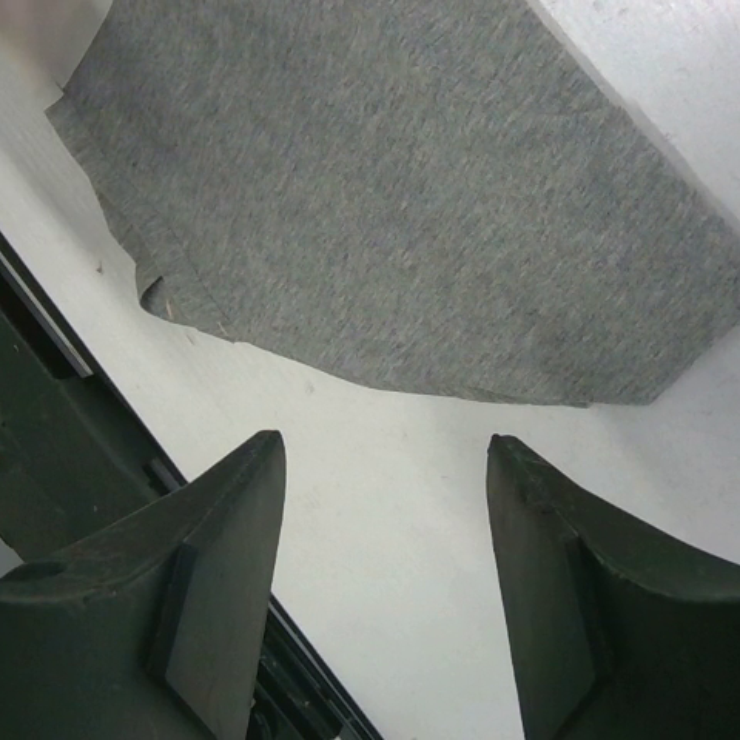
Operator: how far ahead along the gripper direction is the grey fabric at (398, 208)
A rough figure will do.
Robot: ~10cm.
